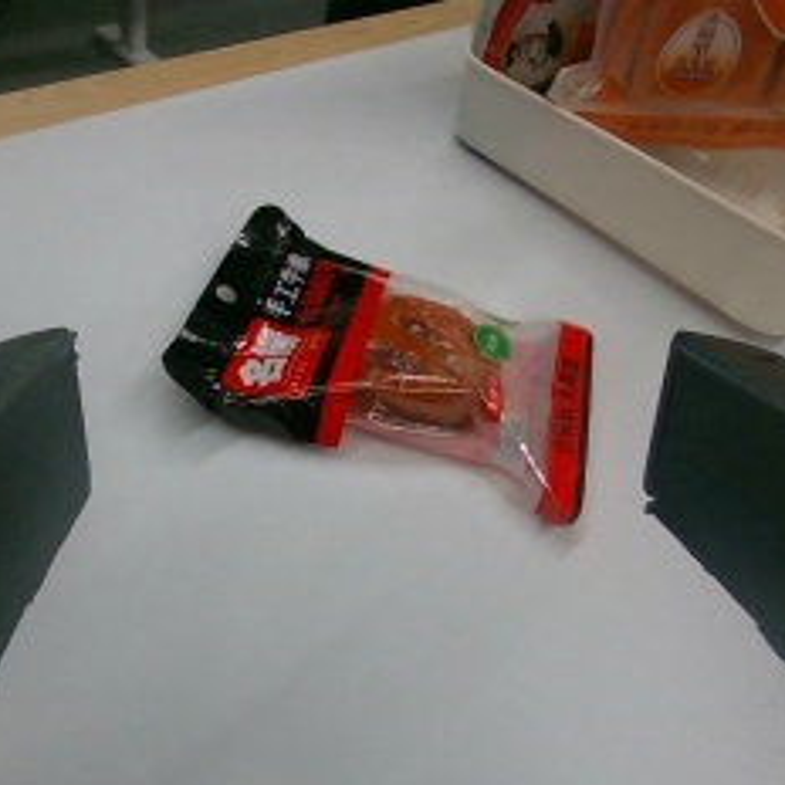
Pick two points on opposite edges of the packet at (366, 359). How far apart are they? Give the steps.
Actual size ≈ 15.2 cm
Edge pixels: (202, 294), (582, 446)
Size in pixels = √((582 - 202)² + (446 - 294)²) = 409 px
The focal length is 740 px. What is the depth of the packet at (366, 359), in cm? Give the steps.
Depth = focal length · actual size / size in pixels = 740 · 15.2 / 409 = 27.5 cm
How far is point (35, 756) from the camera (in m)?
0.183
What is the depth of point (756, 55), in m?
0.334
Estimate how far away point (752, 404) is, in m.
0.082
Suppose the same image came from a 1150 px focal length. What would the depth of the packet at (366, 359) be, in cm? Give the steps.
Depth = focal length · actual size / size in pixels = 1150 · 15.2 / 409 = 42.7 cm
